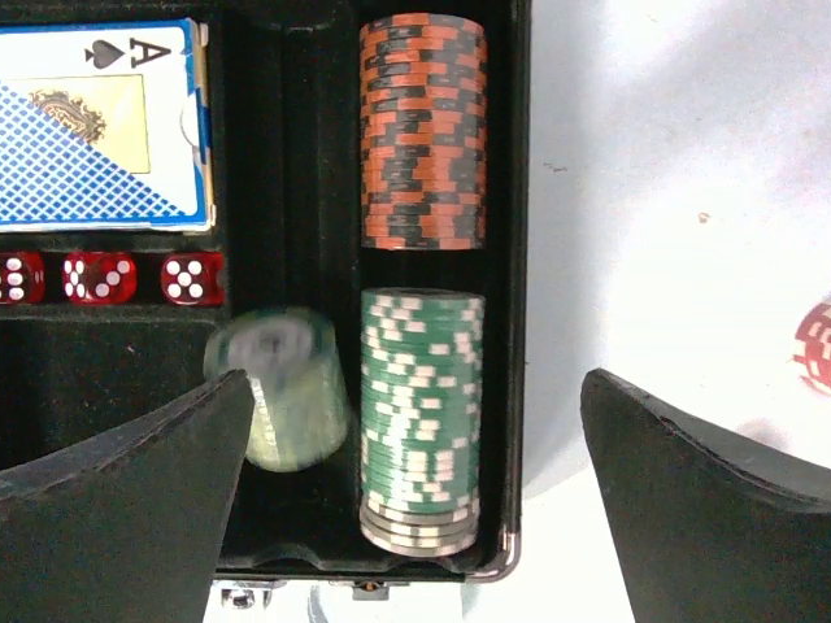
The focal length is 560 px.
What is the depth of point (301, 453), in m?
0.178
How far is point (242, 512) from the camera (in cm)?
19.9
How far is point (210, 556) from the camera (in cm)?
12.0
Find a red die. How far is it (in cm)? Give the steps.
Location: (8, 273)
Edge pixels: (9, 253), (9, 304)
Size in pixels = 304 − 253 = 51 px
Real size ≈ 1.8 cm
Depth = focal length × real size ÷ size in pixels = 560 × 1.8 ÷ 51 = 19.8 cm
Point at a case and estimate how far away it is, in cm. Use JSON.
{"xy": [61, 369], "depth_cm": 21.2}
